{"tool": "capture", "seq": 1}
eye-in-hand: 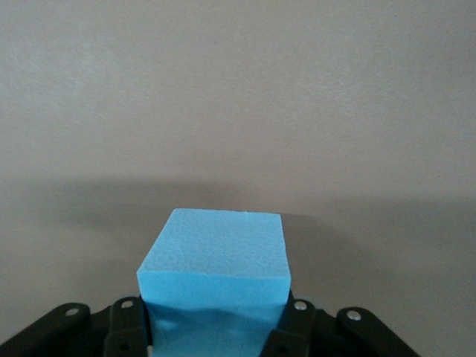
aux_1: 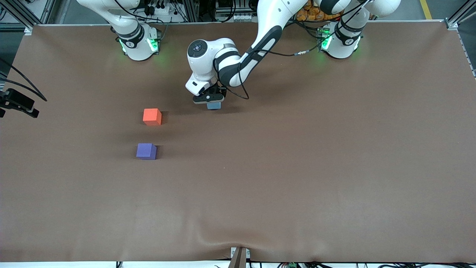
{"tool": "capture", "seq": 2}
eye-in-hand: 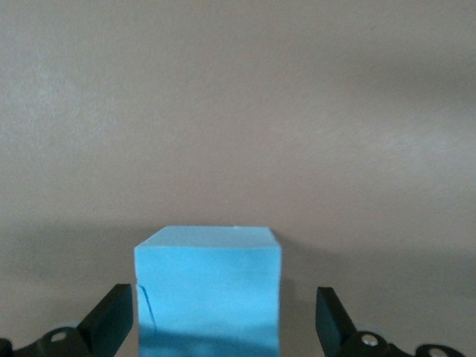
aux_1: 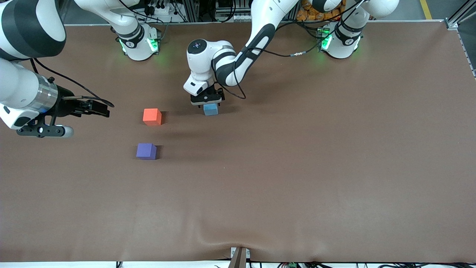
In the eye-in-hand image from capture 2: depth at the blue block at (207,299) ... 12.5 centimetres
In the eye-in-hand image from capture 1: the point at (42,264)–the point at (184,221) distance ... 12.5 centimetres
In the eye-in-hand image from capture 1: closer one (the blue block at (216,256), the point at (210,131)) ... the blue block at (216,256)
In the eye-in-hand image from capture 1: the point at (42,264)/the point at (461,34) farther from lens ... the point at (42,264)
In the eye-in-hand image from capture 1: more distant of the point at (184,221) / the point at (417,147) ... the point at (417,147)
